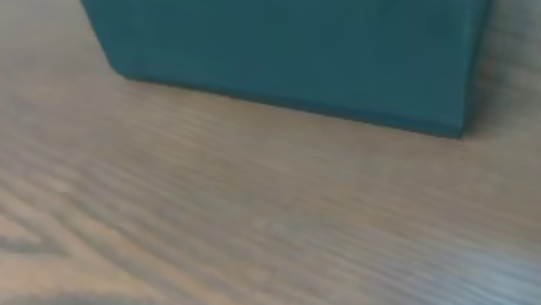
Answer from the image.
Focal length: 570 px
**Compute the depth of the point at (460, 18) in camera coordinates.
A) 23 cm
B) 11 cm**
A

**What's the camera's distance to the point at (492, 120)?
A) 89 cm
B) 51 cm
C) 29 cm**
C

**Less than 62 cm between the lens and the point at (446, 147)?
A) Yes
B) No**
A

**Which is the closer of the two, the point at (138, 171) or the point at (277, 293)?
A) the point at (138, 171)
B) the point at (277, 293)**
B

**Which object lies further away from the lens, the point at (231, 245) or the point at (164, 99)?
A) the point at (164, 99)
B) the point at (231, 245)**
A

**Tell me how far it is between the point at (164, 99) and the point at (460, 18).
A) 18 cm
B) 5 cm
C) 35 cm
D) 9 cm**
A

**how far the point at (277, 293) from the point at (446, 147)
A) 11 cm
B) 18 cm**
A

